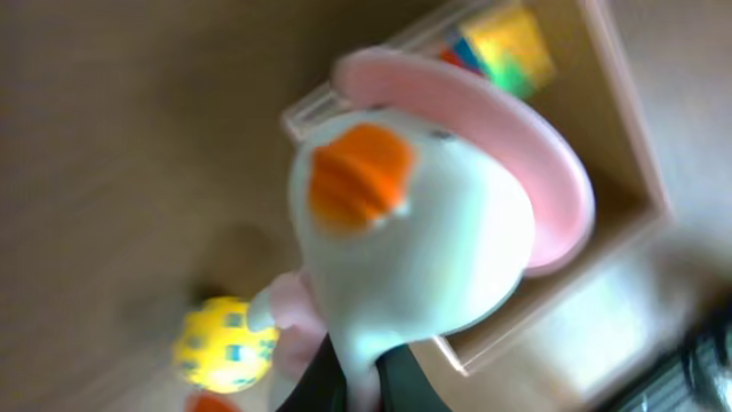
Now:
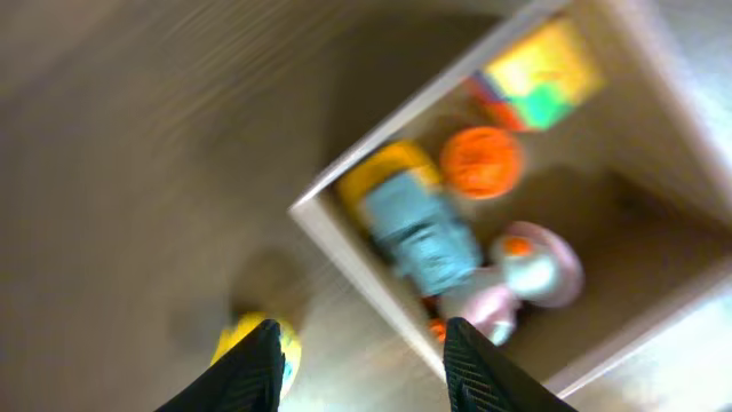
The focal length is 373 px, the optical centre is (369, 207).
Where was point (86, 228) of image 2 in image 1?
out of view
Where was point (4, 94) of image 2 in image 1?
out of view
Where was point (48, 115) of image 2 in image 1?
out of view
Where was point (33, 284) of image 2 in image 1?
out of view
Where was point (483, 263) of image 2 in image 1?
hidden
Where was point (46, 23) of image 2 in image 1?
out of view
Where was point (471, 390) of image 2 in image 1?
on the gripper
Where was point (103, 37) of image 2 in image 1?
out of view
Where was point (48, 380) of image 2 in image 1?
out of view
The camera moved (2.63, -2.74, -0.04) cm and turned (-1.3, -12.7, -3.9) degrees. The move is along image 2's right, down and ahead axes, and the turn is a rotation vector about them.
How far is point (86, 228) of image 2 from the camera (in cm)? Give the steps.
In image 1: out of view, so can't triangulate
Depth ≈ 29.8 cm
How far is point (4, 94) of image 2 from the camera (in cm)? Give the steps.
In image 1: out of view, so can't triangulate
Depth ≈ 27.6 cm
